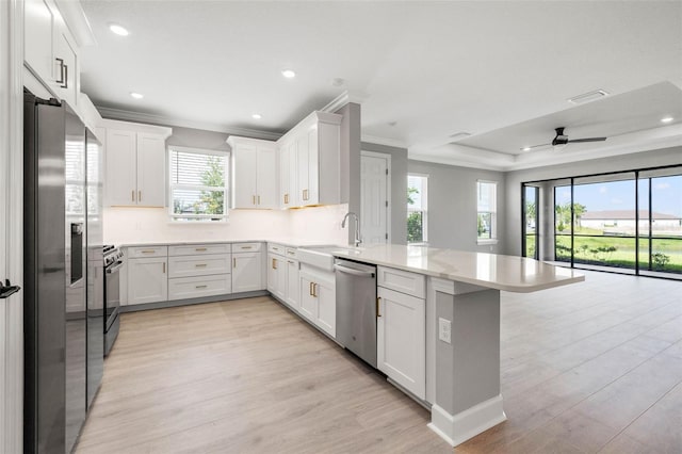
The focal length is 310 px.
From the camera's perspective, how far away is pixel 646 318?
3.77 m

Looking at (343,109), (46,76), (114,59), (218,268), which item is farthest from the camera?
(218,268)

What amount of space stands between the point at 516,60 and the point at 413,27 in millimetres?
1228

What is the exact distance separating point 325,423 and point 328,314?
1.24 m

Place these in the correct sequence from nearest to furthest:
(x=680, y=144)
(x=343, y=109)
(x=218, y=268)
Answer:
(x=343, y=109)
(x=218, y=268)
(x=680, y=144)

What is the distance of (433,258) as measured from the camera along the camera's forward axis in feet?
7.57

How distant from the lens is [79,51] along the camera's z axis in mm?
2373

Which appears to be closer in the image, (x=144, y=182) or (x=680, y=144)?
(x=144, y=182)

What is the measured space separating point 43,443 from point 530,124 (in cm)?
659

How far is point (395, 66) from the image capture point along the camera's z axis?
3.13 meters

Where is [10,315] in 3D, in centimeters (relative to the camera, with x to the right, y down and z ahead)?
(-129, 35, 121)

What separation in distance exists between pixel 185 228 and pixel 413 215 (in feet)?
15.5

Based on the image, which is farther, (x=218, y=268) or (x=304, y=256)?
(x=218, y=268)

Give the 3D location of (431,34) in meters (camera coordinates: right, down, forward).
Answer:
(0.76, -1.62, 2.60)

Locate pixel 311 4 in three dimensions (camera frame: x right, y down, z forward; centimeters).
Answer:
(-21, -160, 223)

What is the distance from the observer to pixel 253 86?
11.7 ft

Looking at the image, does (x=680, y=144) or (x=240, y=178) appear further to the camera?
(x=680, y=144)

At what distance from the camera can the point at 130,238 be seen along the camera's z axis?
4492mm

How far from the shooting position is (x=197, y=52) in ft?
9.36

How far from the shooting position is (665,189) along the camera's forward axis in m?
6.12

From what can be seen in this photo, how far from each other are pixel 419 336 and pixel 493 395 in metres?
0.56

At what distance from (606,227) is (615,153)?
64.7 inches

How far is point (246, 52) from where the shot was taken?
2.85 m
